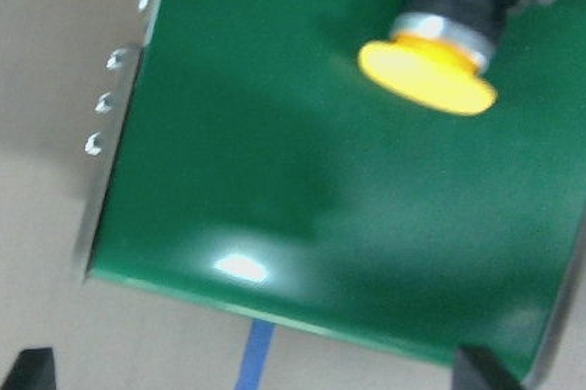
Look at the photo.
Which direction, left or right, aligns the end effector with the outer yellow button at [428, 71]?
right

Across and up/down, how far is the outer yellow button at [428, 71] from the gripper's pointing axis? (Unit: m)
0.058 m to the right, 0.069 m up

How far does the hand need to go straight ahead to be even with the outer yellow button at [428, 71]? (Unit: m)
about 0.051 m

